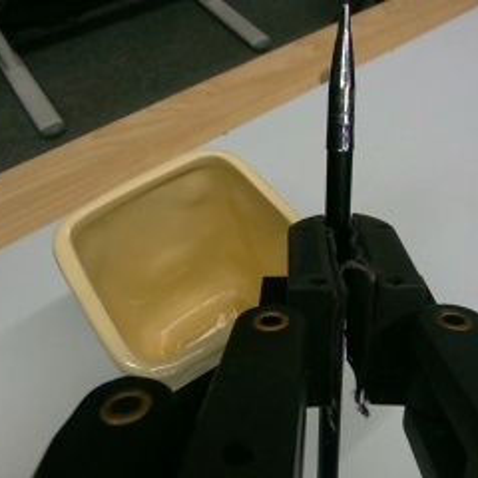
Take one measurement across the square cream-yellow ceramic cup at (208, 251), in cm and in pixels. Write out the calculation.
Physical size ~ 8.1 cm
Opposite edges: (90, 320), (288, 205)
Size in pixels = sqrt((288 - 90)**2 + (320 - 205)**2) = 229 px
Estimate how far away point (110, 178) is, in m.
0.355
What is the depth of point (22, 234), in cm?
32.1
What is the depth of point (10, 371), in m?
0.242
